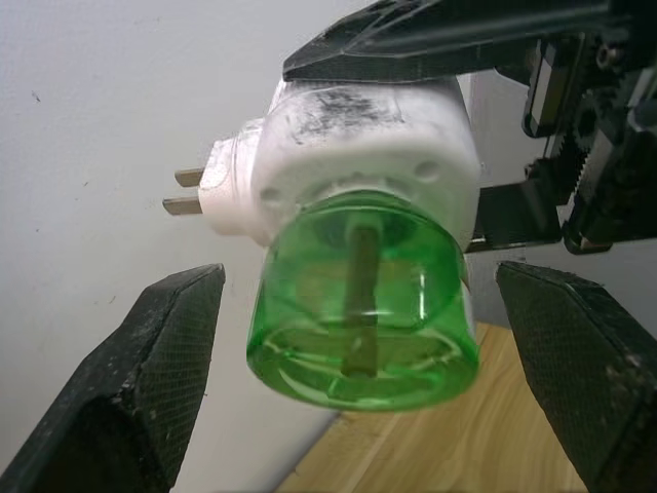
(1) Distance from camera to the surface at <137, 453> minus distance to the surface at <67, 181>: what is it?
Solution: around -13.3cm
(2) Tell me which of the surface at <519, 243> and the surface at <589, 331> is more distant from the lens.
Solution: the surface at <519, 243>
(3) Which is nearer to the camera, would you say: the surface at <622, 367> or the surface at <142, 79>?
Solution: the surface at <622, 367>
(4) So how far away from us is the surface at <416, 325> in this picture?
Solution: around 7.5cm
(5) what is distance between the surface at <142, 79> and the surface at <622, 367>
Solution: around 23.8cm
